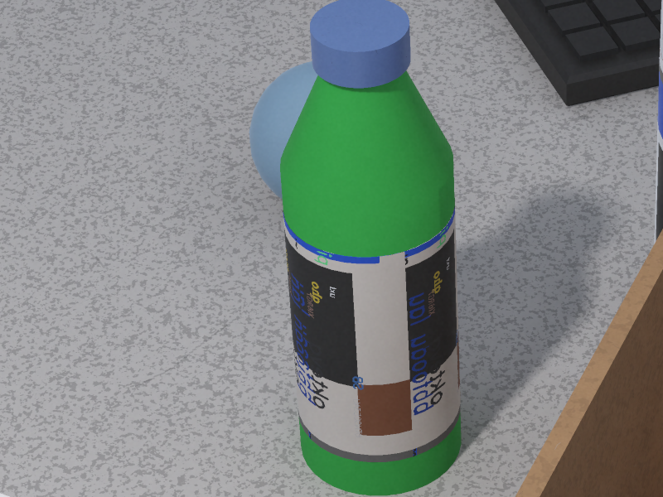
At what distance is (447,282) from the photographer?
87.6cm

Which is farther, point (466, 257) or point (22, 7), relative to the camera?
point (22, 7)

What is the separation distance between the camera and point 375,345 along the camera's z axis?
873 mm

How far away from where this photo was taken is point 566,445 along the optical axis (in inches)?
29.55

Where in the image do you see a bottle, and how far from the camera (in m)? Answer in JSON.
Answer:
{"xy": [371, 261], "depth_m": 0.853}

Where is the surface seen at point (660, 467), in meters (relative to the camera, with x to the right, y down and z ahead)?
(0.102, 0.068, 0.861)

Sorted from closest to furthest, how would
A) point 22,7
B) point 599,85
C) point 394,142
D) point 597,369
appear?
1. point 597,369
2. point 394,142
3. point 599,85
4. point 22,7

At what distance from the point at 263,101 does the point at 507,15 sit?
15.4 cm

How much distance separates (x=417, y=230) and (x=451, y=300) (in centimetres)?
4.1

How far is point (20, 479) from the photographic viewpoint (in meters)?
0.928

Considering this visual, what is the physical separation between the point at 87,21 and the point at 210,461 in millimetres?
280

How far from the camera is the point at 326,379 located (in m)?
0.889

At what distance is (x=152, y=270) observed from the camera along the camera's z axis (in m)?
1.014

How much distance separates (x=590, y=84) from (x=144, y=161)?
6.92 inches

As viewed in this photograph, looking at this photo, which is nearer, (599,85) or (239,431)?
(239,431)

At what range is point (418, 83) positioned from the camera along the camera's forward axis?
1.101 metres

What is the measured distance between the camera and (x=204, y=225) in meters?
1.034

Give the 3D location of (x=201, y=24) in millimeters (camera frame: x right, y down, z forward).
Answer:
(-54, -92, 1142)
